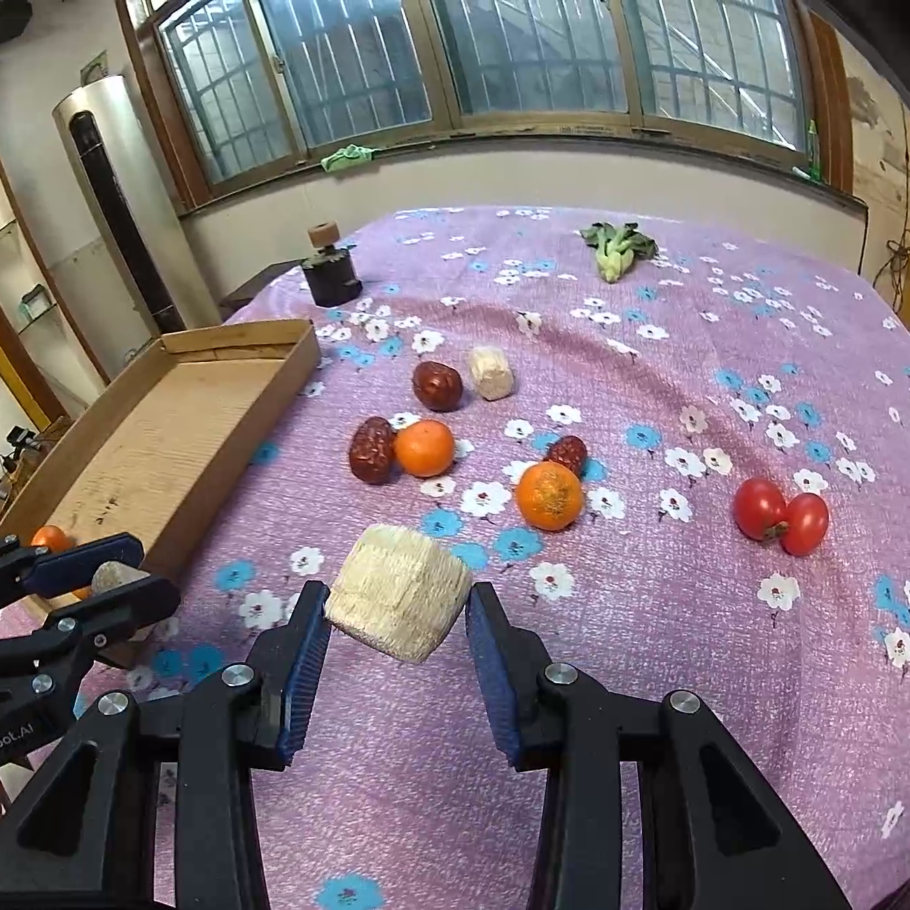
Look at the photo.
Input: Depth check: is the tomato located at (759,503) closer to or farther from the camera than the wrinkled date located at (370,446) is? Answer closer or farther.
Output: closer
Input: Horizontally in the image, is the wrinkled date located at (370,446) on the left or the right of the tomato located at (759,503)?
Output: left
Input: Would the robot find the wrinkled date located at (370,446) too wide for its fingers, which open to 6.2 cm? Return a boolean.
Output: false
